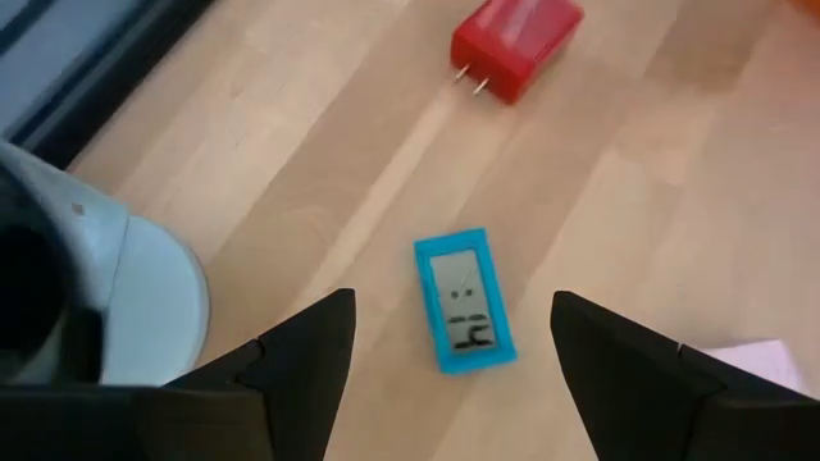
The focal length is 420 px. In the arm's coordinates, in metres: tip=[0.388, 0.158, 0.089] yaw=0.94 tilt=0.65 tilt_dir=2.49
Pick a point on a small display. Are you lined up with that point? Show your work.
Small display: pixel (464, 301)
Going straight down, the gripper lands at: (434, 330)
Error right in the image ≈ 0.014 m
Error up in the image ≈ 0.013 m
Image right, in the arm's axes = (cos(yaw), sin(yaw)) = (cos(0.94), sin(0.94)) = (0.590, 0.808)
Image up, in the arm's axes = (-sin(yaw), cos(yaw)) = (-0.808, 0.590)
Move = error right × image right + error up × image up = 0.014 × (0.590, 0.808) + 0.013 × (-0.808, 0.590) = (-0.002, 0.019) m
New position = tip + move = (0.388, 0.158) + (-0.002, 0.019) = (0.386, 0.177) m
Distance to move = √((-0.002)² + 0.019²) = 0.019 m
Lined up (within 0.02 m)? 0.019 < 0.02, so yes
